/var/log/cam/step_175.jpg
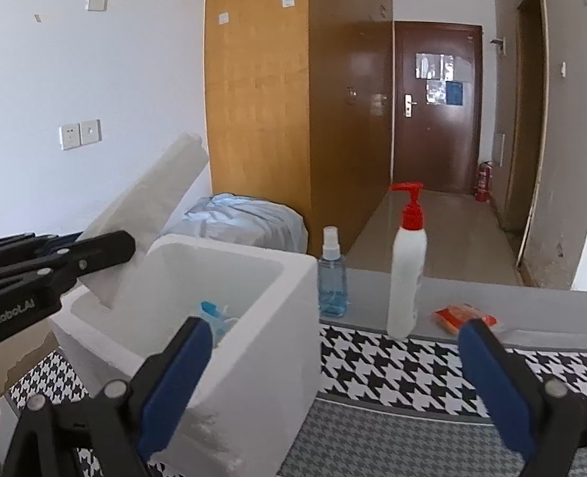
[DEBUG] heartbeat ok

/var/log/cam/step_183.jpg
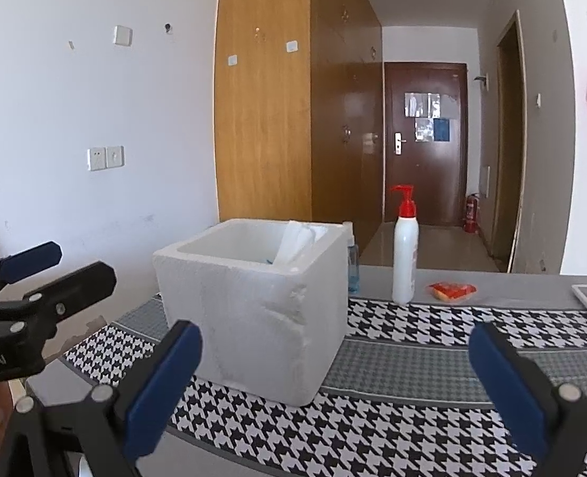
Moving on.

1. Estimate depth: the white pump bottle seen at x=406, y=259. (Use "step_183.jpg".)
0.49 m
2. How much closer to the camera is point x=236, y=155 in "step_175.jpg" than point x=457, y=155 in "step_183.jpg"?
1.82 m
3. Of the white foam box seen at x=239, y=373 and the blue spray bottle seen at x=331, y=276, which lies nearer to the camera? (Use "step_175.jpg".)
The white foam box
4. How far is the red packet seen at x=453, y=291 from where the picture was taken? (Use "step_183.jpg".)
0.49 m
